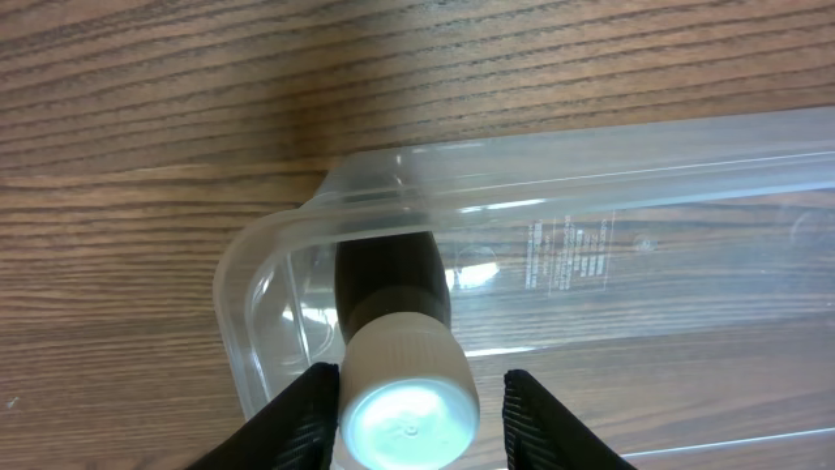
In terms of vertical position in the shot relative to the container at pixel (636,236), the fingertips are further down.
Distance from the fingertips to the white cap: 1.5 centimetres.
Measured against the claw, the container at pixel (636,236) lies right.
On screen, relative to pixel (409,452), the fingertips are higher.
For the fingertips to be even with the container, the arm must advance 11.4 centimetres.
